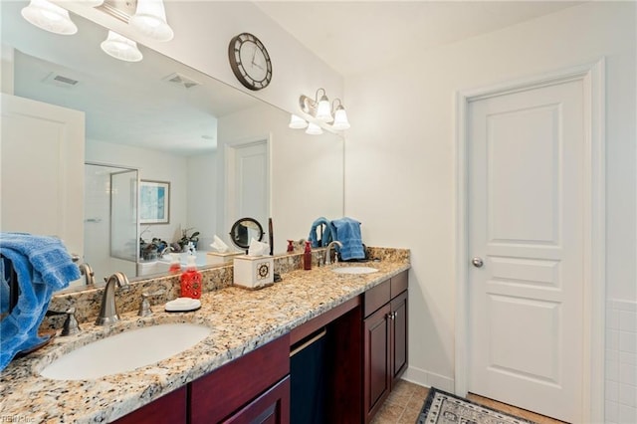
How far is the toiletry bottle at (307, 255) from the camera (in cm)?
203.7
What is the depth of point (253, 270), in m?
1.465
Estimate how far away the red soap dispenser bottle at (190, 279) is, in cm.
126.5
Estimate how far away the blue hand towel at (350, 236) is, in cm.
229.7
